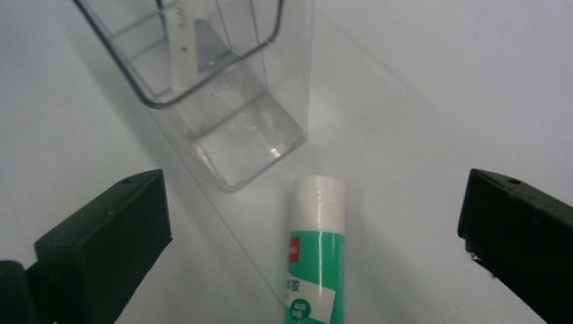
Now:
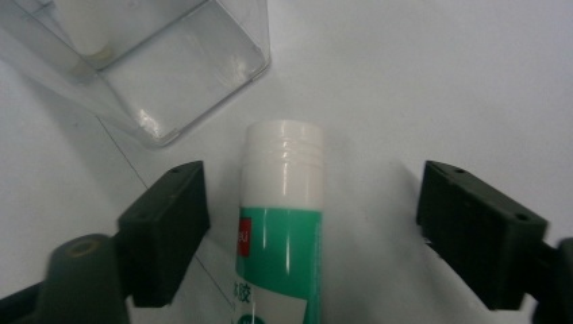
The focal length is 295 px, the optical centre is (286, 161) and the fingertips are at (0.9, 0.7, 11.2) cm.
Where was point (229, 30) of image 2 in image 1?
[278, 113]
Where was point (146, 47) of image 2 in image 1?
[224, 124]
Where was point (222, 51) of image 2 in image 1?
[273, 127]
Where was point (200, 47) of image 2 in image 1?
[259, 125]
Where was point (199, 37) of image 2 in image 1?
[258, 117]
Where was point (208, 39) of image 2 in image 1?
[264, 119]
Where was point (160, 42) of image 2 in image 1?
[233, 121]
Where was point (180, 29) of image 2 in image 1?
[246, 112]
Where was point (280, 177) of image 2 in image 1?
[316, 211]
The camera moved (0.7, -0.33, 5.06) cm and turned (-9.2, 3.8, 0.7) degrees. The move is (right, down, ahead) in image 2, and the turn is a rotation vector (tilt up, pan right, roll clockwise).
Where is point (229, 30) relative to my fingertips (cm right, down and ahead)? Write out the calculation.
In image 1: (278, 113)
Lens distortion: small
Without the rotation = (278, 113) rotated by (9.2, -3.8, -0.7) degrees = (257, 63)
Shift in y = 63 − 30 = 33 px
Pixels from centre = 63 − 161 = -98 px
Depth = (focal length × move down − pixels from centre × move ahead) ÷ shift = (295 × (-0.33) − (-98) × 5.06) ÷ 33 = (-97.35 − (-495.88)) ÷ 33 = 398.53 ÷ 33 = 12.1 cm
Right of the camera = (x − centre x) × depth ÷ focal length = (229 − 286) × 12.1 ÷ 295 = -2.3 cm
Down from the camera = (y − centre y) × depth ÷ focal length = (30 − 161) × 12.1 ÷ 295 = -5.4 cm
From the fingertips = (right, down, depth) − fingertips = (-2.3, -5.4, 12.1) − (0.9, 0.7, 11.2) = (-3.2, -6.1, 0.9) cm
Would closing now pinch that exact spot? no
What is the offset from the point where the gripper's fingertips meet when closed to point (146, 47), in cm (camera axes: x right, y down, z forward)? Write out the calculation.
In image 1: (224, 124)
Lens distortion: small
Without the rotation = (224, 124) rotated by (9.2, -3.8, -0.7) degrees = (200, 74)
Shift in x = 200 − 146 = 54 px
Pixels from centre = 200 − 286 = -86 px
Depth = (focal length × move right − pixels from centre × move ahead) ÷ shift = (295 × 0.7 − (-86) × 5.06) ÷ 54 = (206.5 − (-435.16)) ÷ 54 = 641.66 ÷ 54 = 11.9 cm
Right of the camera = (x − centre x) × depth ÷ focal length = (146 − 286) × 11.9 ÷ 295 = -5.6 cm
Down from the camera = (y − centre y) × depth ÷ focal length = (47 − 161) × 11.9 ÷ 295 = -4.6 cm
From the fingertips = (right, down, depth) − fingertips = (-5.6, -4.6, 11.9) − (0.9, 0.7, 11.2) = (-6.5, -5.3, 0.7) cm
Would closing now pinch that exact spot? no
